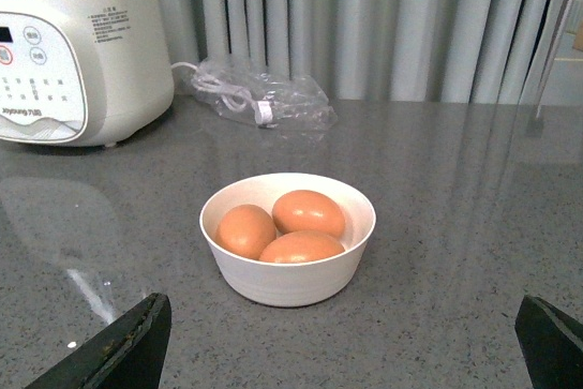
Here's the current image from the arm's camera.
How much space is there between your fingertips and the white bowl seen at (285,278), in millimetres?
Estimated at 152 millimetres.
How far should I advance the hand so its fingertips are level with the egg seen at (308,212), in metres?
Still 0.191 metres.
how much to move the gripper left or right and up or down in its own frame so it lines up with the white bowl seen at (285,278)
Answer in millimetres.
It's 18 millimetres to the left and 89 millimetres down in the gripper's frame.
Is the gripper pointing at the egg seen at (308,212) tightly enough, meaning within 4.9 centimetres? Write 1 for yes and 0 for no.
0
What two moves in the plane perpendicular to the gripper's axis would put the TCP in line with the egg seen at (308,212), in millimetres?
The alignment correction needed for the egg seen at (308,212) in the gripper's frame is 4 millimetres to the left and 85 millimetres down.
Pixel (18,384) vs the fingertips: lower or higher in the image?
Pixel (18,384) is lower in the image.
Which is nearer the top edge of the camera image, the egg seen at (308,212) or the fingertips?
The egg seen at (308,212) is nearer the top of the camera image than the fingertips.
